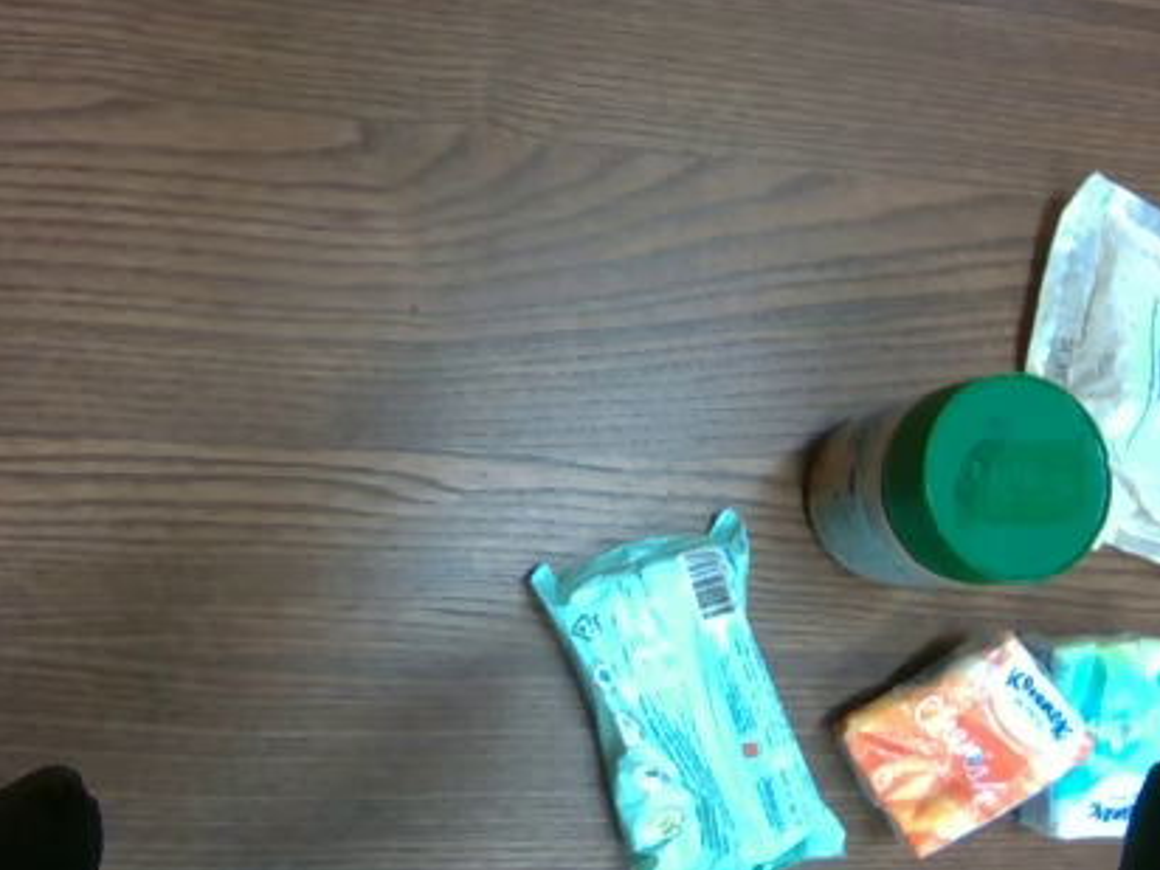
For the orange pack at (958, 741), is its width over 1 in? yep
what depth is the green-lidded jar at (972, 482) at 10.9 in
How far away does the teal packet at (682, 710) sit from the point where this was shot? 12.5 in
